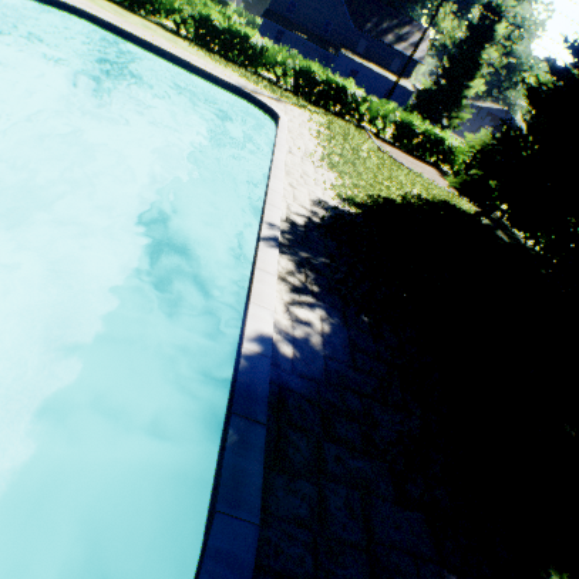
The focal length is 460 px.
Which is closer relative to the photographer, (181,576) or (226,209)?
(181,576)

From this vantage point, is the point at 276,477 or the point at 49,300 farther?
the point at 49,300

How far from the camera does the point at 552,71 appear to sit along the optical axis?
1451 cm

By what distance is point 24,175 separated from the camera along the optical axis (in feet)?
32.5

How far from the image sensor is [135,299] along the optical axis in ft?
26.6

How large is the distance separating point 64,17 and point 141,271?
1326 cm

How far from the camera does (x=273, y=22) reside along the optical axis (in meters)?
49.4

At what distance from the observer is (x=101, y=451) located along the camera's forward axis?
5.46 m

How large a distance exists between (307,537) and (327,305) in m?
3.20

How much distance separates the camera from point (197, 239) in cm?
1131

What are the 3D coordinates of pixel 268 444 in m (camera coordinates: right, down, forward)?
(-0.17, 1.20, 3.76)

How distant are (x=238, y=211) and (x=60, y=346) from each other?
8.85m

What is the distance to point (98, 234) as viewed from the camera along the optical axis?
9.34 m

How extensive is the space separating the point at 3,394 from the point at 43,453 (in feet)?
3.01

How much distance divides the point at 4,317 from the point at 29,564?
11.0 ft

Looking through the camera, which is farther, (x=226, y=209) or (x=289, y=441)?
(x=226, y=209)

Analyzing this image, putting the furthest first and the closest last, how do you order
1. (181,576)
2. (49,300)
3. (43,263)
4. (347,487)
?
(43,263), (49,300), (347,487), (181,576)

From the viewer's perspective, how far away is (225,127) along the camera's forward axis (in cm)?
1836

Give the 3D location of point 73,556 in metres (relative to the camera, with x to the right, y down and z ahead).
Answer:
(-2.00, 2.43, 4.48)

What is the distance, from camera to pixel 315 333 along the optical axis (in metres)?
5.39

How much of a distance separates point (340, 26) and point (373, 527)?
202 feet

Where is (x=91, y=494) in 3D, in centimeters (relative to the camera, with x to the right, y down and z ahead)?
(-208, 211, 502)

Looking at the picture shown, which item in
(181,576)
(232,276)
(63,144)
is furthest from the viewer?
(63,144)
